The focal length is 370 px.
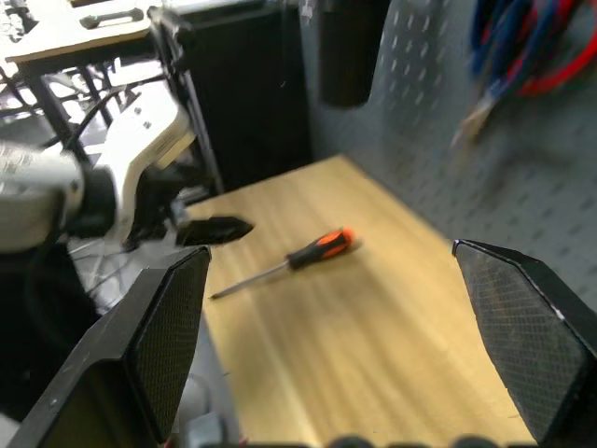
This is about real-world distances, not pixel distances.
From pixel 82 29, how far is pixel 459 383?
127.4 cm

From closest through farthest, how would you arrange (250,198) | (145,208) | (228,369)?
(145,208)
(228,369)
(250,198)

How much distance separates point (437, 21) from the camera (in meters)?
0.33

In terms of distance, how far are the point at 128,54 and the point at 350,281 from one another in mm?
947

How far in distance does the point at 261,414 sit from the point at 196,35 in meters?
0.59

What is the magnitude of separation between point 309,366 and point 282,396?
0.118ft

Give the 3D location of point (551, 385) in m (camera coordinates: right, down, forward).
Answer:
(0.047, 0.029, 0.067)

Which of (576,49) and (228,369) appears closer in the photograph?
(576,49)

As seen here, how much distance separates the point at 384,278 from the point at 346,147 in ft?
0.88

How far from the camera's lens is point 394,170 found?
495 mm

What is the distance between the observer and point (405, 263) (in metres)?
0.42

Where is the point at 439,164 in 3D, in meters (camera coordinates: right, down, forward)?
(0.159, -0.066, 0.403)

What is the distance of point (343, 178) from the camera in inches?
23.01

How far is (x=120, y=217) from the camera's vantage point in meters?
0.26

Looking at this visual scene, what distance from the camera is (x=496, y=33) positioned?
0.27 m

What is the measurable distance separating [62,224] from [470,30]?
338 millimetres

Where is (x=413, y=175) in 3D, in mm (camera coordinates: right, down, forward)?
(147, -60, 457)

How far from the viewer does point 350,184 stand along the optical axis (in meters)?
0.57

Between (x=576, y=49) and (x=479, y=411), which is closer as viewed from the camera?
(x=576, y=49)

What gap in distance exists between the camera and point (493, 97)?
30.1 cm

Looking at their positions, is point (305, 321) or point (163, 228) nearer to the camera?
point (163, 228)

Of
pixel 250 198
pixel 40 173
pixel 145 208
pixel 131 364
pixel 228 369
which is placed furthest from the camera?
pixel 250 198

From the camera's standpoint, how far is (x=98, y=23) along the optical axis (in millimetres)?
1070
